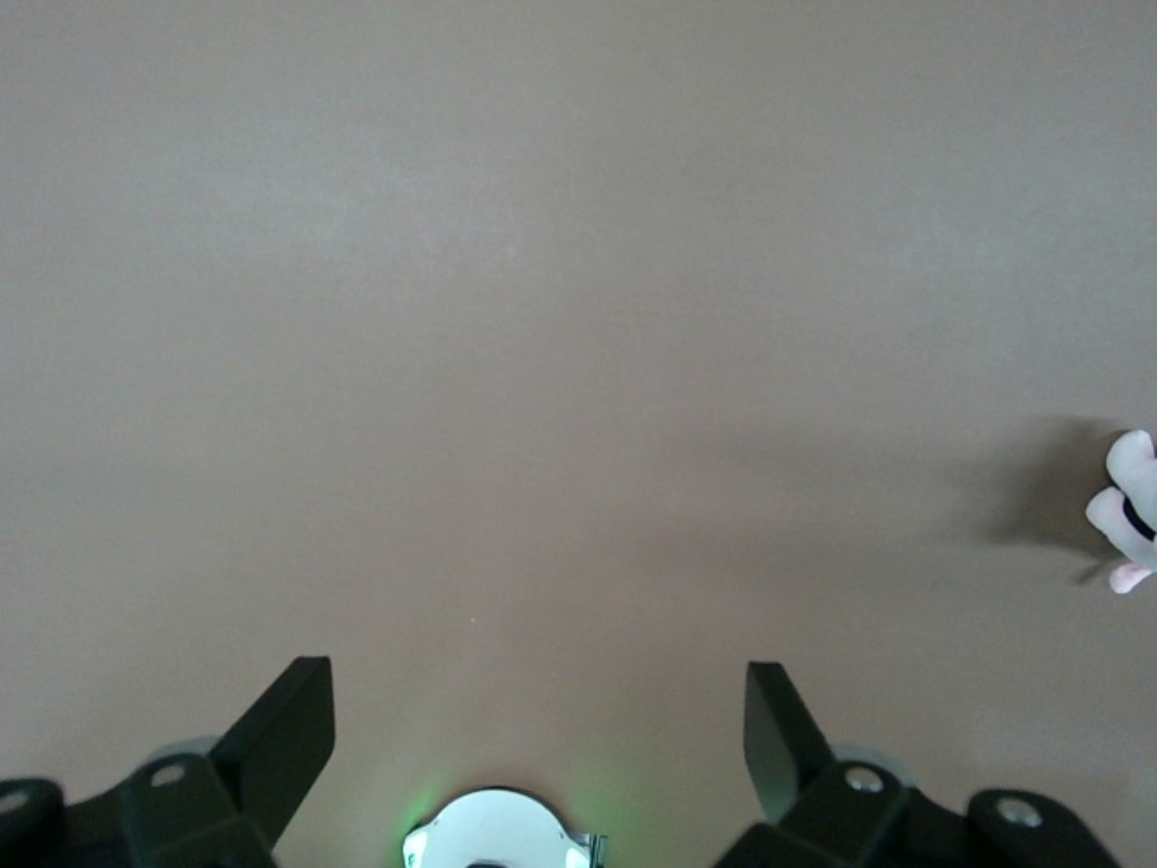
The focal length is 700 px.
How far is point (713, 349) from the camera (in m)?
0.590
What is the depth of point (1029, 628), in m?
0.627
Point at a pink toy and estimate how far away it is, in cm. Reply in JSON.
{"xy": [1123, 510], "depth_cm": 58.2}
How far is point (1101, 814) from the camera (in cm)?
65.8
